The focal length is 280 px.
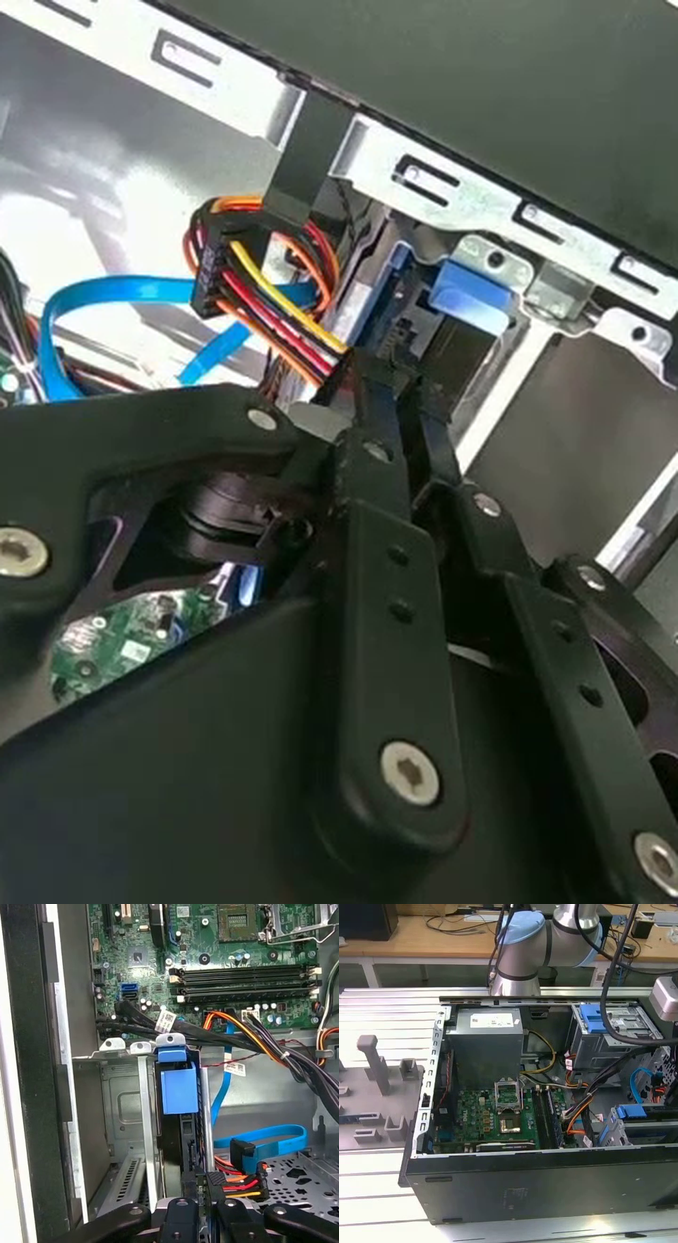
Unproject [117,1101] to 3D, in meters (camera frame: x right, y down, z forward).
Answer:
(-0.059, 0.033, 0.325)

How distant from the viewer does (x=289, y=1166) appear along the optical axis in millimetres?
298

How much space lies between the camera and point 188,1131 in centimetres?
17.5

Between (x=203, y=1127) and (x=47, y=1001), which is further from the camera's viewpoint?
(x=203, y=1127)

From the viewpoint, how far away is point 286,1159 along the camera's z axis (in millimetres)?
318

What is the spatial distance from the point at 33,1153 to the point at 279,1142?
154mm

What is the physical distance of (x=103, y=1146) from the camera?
0.30 metres

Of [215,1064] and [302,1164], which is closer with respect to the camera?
[215,1064]

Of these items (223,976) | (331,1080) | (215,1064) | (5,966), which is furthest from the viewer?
(223,976)

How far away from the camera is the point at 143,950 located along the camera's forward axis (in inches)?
11.95

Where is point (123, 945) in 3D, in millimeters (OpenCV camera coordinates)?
(-49, -137, 304)

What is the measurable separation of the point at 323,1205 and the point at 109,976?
0.970ft

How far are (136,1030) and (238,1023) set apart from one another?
0.09 m

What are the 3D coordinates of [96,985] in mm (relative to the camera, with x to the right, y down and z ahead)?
(-77, -93, 300)

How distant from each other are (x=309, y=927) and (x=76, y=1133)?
30.3cm

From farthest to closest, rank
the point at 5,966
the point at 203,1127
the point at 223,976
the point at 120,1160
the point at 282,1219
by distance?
the point at 120,1160
the point at 223,976
the point at 203,1127
the point at 5,966
the point at 282,1219

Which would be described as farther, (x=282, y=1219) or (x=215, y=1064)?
(x=215, y=1064)

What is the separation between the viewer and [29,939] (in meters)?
0.15

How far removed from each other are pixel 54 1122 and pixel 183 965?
0.22 metres

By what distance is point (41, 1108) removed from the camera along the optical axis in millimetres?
152

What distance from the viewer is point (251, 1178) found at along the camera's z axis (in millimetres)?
177

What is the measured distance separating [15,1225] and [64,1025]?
0.30 metres

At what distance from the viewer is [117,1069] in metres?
0.32
